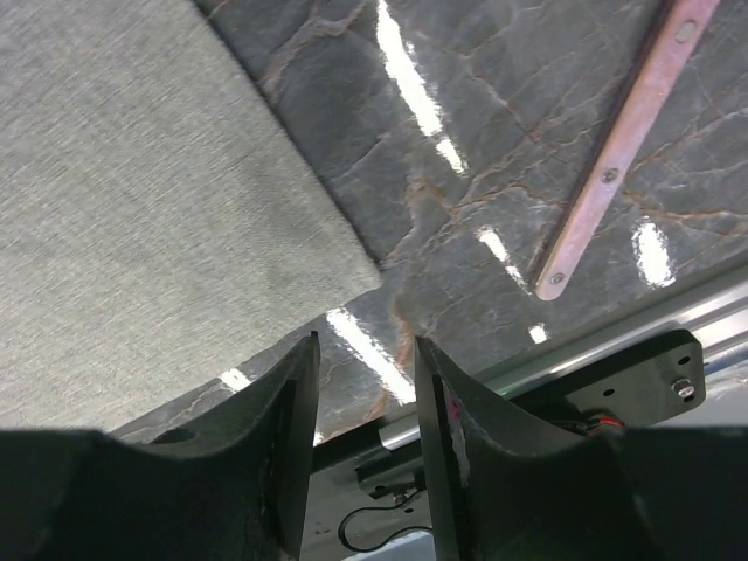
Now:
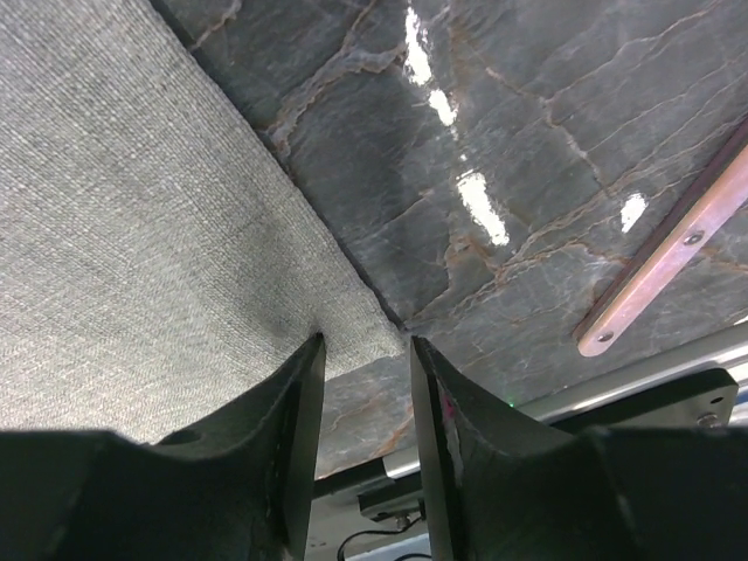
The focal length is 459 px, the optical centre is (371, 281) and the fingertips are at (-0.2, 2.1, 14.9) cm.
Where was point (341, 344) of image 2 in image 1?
[327, 281]
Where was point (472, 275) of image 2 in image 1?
[431, 215]
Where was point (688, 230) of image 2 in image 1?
[603, 168]
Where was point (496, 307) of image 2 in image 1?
[457, 250]
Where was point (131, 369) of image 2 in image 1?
[154, 301]
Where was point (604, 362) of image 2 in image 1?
[567, 314]
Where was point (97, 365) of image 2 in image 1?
[127, 295]
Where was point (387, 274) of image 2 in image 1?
[360, 211]
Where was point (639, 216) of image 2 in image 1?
[565, 161]
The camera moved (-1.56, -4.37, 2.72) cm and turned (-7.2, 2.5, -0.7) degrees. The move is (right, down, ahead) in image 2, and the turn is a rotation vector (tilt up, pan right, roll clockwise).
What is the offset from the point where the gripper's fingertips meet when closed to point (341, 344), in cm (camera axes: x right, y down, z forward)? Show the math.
In image 1: (327, 281)
Lens distortion: small
Without the rotation = (327, 281) rotated by (7.2, -2.5, 0.7) degrees = (307, 222)
Disparity in y = 222 - 344 = -122 px
Pixels from centre = 222 - 281 = -59 px
Depth = (focal length * move down - pixels from centre * move ahead) / disparity = (459 * (-4.37) - (-59) * 2.72) / (-122) = (-2005.83 - (-160.48)) / (-122) = -1845.35 / (-122) = 15.1 cm
Right of the camera = (x - centre x) * depth / focal length = (341 - 371) * 15.1 / 459 = -1.0 cm
Down from the camera = (y - centre y) * depth / focal length = (344 - 281) * 15.1 / 459 = 2.1 cm
From the fingertips = (right, down, depth) - fingertips = (-1.0, 2.1, 15.1) - (-0.2, 2.1, 14.9) = (-0.8, 0.0, 0.2) cm
Between the fingers? yes
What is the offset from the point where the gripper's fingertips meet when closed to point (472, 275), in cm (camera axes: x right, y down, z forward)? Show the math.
In image 1: (431, 215)
Lens distortion: small
Without the rotation = (431, 215) rotated by (7.2, -2.5, 0.7) degrees = (413, 156)
Disparity in y = 156 - 275 = -119 px
Pixels from centre = 156 - 281 = -125 px
Depth = (focal length * move down - pixels from centre * move ahead) / disparity = (459 * (-4.37) - (-125) * 2.72) / (-119) = (-2005.83 - (-340)) / (-119) = -1665.83 / (-119) = 14.0 cm
Right of the camera = (x - centre x) * depth / focal length = (472 - 371) * 14.0 / 459 = 3.1 cm
Down from the camera = (y - centre y) * depth / focal length = (275 - 281) * 14.0 / 459 = -0.2 cm
From the fingertips = (right, down, depth) - fingertips = (3.1, -0.2, 14.0) - (-0.2, 2.1, 14.9) = (3.3, -2.3, -0.9) cm
Between the fingers? no
